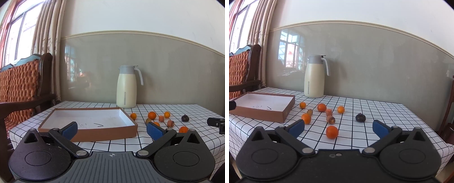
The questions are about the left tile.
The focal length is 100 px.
> What is the distance between the camera and the box at (87, 121)?
45.9 cm
> Please tell me whether the point at (80, 135) or the point at (110, 14) is farther from the camera.
the point at (110, 14)
> Can you estimate how far the box at (87, 121) is from the table at (146, 138)?
26.6 cm
> I need to know which of the point at (167, 175) and the table at (146, 138) is farther from the camera.
the table at (146, 138)
> Find the depth of the point at (95, 22).
72.8 cm
